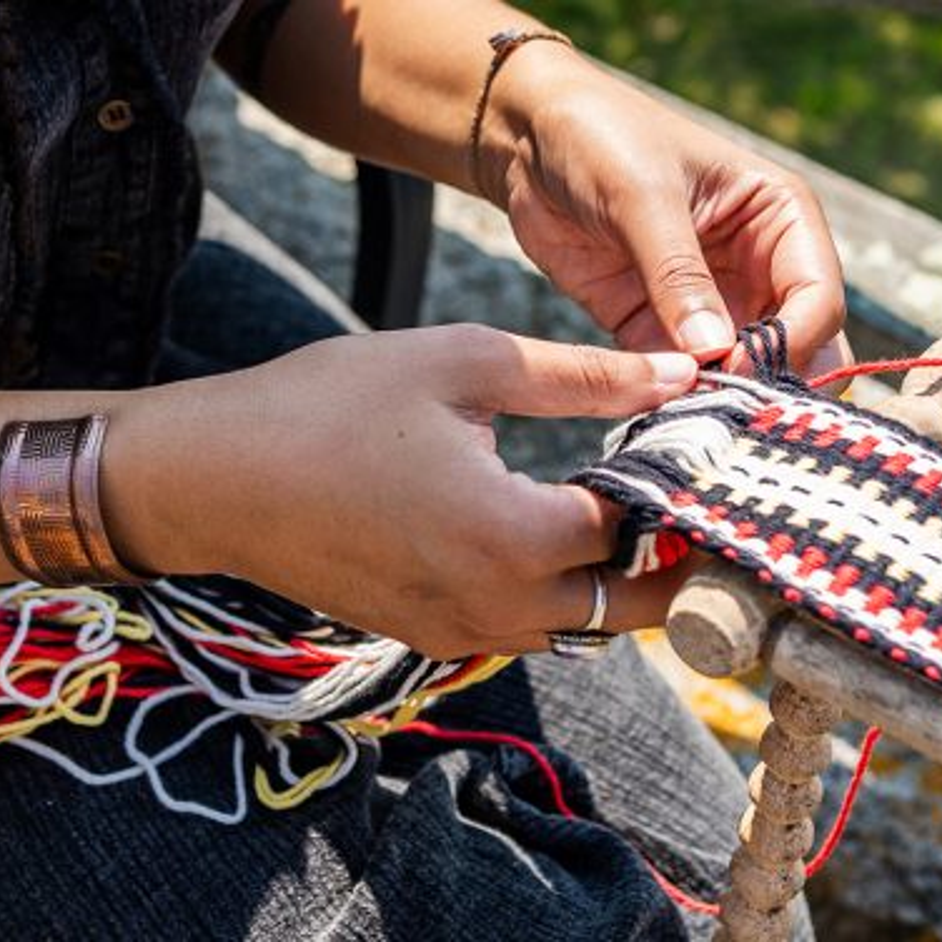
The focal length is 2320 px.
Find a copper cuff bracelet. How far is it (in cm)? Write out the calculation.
Location: (56, 504)
Opposite edges: (31, 422), (78, 584)
Apparent size = sqrt((78 - 31)^2 + (584 - 422)^2) = 169 px
True size: about 5.5 cm
Depth = focal length * true size / apparent size = 2320 * 5.5 / 169 = 75.5 cm
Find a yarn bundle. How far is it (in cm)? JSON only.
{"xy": [41, 677], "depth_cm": 85.7}
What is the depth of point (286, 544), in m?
0.751
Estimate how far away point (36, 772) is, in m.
0.851
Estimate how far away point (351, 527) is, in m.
0.733
